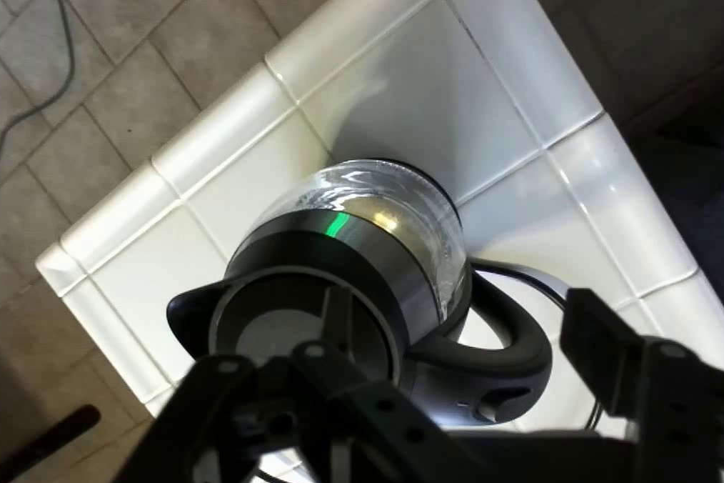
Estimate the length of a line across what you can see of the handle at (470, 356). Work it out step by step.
Real span ≈ 6.6 cm
Endpoints: (435, 330), (533, 403)
Apparent span = √((533 − 435)² + (403 − 330)²) = 122 px
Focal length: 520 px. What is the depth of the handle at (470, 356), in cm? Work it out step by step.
Depth = focal length × real span / apparent span = 520 × 6.6 / 122 = 28.1 cm
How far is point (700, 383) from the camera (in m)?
0.106
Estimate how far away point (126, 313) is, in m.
0.585
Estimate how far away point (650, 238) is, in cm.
43.9
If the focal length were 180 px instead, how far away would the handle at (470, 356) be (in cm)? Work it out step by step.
Depth = focal length × real span / apparent span = 180 × 6.6 / 122 = 9.7 cm
